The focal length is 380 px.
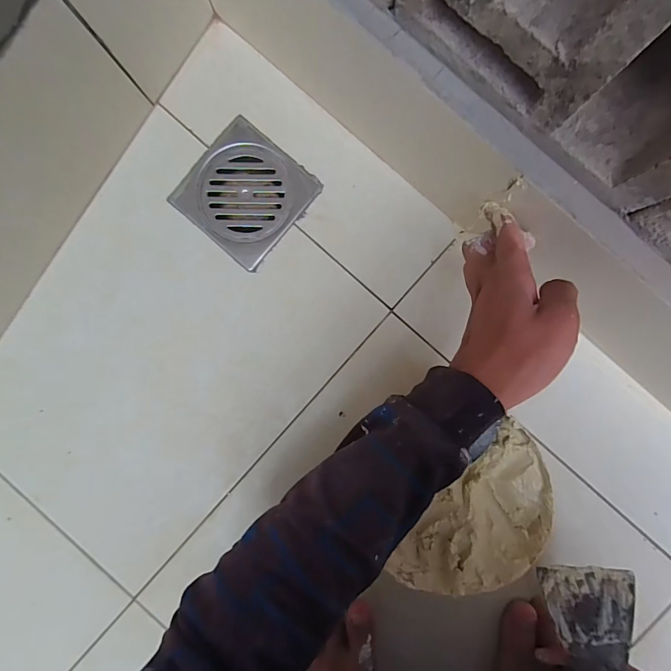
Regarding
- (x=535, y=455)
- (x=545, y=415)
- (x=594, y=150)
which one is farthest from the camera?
(x=545, y=415)

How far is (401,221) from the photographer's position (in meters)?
0.384

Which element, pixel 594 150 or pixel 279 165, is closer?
pixel 594 150

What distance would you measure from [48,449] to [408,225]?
1.459ft

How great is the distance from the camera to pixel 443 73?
25.2 cm

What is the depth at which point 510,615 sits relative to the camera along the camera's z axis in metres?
0.382

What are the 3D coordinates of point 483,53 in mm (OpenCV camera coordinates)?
(91, -174, 234)

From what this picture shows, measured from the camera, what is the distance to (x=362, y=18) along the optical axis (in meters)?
0.253

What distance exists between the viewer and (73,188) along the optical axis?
15.08 inches

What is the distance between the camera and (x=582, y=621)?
1.077 ft

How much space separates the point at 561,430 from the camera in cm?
38.5

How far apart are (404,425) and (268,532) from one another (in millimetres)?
111

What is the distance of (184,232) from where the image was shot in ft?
1.305

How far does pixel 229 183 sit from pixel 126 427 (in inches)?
11.03

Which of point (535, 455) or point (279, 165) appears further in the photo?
point (279, 165)

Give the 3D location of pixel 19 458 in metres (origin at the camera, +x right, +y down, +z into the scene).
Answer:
(-0.338, 0.132, 0.407)

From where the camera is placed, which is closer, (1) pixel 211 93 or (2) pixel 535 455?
(2) pixel 535 455

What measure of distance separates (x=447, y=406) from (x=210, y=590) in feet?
0.600

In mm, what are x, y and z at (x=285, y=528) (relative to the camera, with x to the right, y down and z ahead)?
(-31, 121, 239)

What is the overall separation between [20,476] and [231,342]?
0.274 metres

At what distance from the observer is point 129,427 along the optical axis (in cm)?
40.3

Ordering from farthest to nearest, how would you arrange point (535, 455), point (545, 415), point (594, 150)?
point (545, 415) > point (535, 455) > point (594, 150)

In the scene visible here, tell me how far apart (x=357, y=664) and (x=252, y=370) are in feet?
0.990
